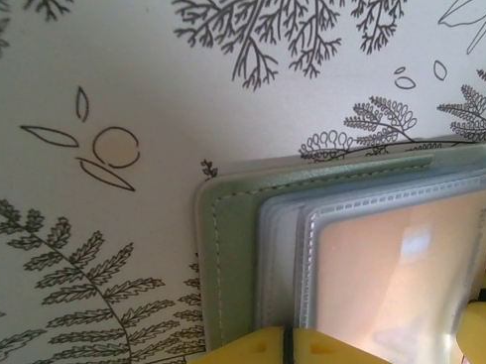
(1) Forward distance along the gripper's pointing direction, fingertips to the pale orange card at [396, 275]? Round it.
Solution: About 1 centimeter along the axis.
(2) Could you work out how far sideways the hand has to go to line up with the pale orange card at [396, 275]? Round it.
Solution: Estimate: 3 centimeters right.
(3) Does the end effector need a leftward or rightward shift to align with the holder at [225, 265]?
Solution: The answer is left.
